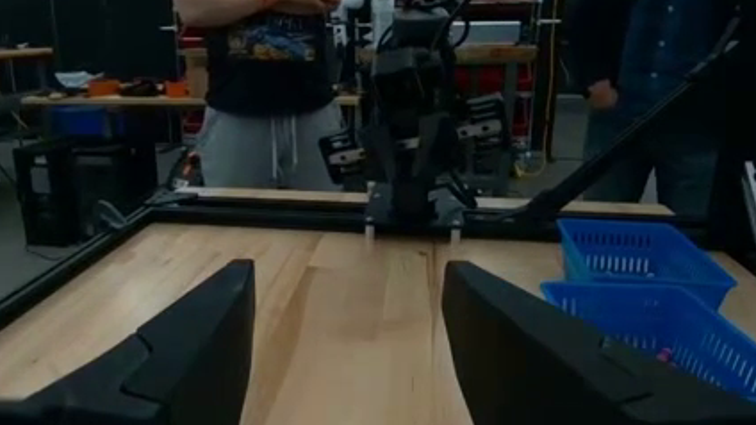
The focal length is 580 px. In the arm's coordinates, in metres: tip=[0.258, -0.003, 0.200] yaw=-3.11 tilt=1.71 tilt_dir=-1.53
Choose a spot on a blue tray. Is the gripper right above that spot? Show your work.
Blue tray: at (648, 315)
Where the gripper would land: below the image
Gap right in the image ≈ 0.265 m
Gap up in the image ≈ 0.328 m
Image right, in the arm's axes = (cos(yaw), sin(yaw)) = (cos(-3.11), sin(-3.11)) = (-1.000, -0.032)
Image up, in the arm's axes = (-sin(yaw), cos(yaw)) = (0.032, -1.000)
Move = gap right · image right + gap up · image up = 0.265 · (-1.000, -0.032) + 0.328 · (0.032, -1.000) = (-0.255, -0.336) m
Target = tip + move = (0.258, -0.003) + (-0.255, -0.336) = (0.003, -0.339) m
Length of the move = √((-0.255)² + (-0.336)²) = 0.422 m
Lined up (within 0.02 m)? 0.422 ≥ 0.02, so no
